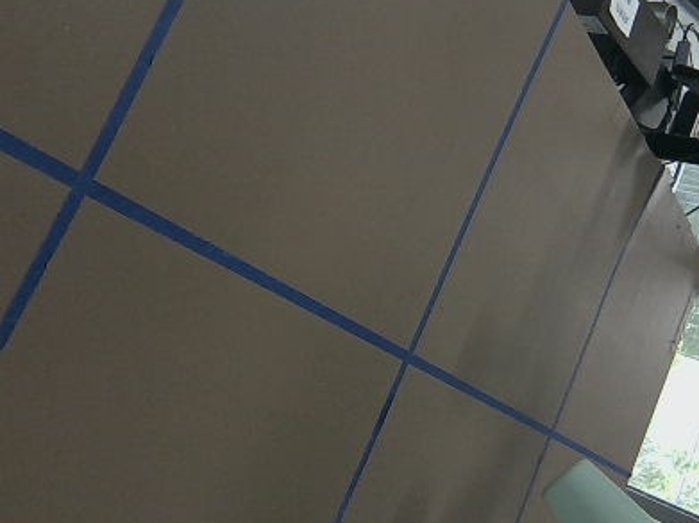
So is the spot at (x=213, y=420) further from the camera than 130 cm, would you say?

No

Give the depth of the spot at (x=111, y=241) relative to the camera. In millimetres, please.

494 mm

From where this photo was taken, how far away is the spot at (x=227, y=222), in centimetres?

55.9 cm

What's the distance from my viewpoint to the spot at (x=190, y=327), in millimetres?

560 mm

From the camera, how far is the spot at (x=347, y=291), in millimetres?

680 mm

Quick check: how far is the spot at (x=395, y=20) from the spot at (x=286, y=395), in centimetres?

30.4 cm

